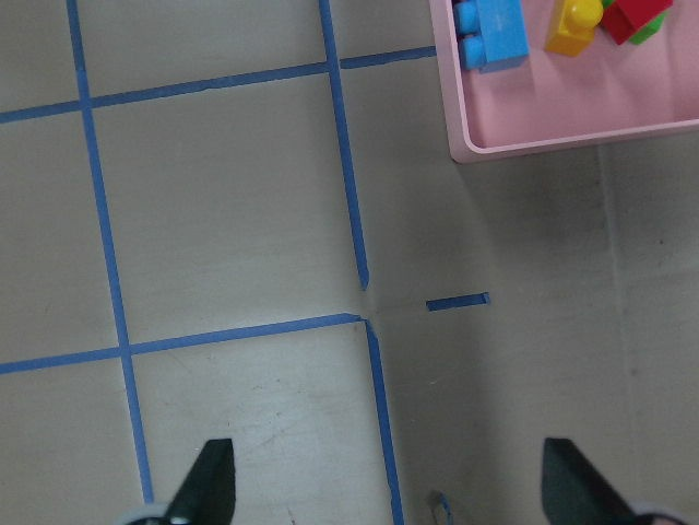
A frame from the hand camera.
Left or right: where is the yellow block at (576, 19) relative to the jaws?
(a) right (b) left
(a) right
Left or right: where is the red block at (625, 19) relative to the jaws?
(a) right (b) left
(a) right
Left or right: where is the blue block at (492, 24) relative to the jaws?
(a) left (b) right
(b) right
In the hand cam, gripper up or down to aim squarely at the blue block at (492, 24)?
(a) down (b) up
(b) up
To get the red block at (625, 19) straight ahead of the gripper, up or down in its camera view?
(a) up (b) down
(a) up
